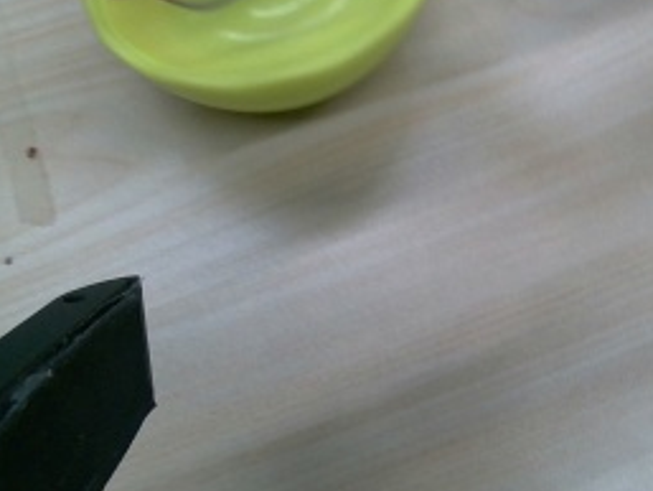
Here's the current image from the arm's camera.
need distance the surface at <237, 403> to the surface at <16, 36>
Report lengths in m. 0.131 m.
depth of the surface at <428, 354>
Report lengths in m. 0.137 m.
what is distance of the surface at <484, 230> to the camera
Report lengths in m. 0.147 m.
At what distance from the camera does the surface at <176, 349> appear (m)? 0.142 m.
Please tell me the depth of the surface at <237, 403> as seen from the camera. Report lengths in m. 0.136 m.
